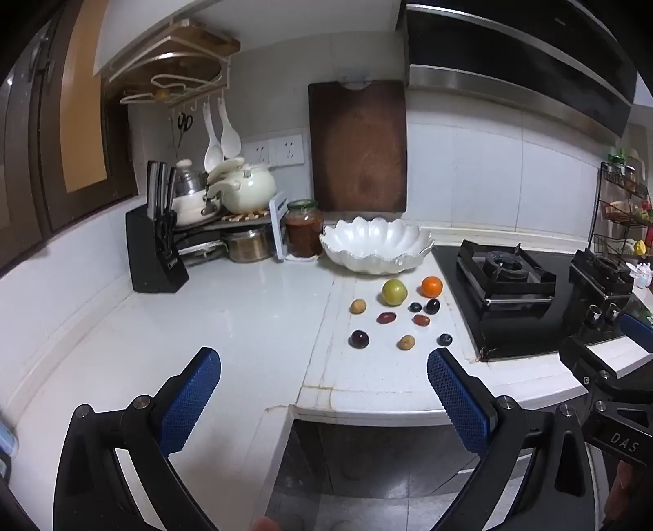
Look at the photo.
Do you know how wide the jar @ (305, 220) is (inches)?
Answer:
3.7
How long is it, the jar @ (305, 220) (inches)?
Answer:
6.0
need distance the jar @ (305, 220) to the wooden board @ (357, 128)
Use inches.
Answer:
11.7
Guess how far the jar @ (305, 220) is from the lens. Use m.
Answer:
0.619
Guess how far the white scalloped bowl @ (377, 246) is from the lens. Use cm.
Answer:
68.5
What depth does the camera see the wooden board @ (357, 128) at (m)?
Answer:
0.590
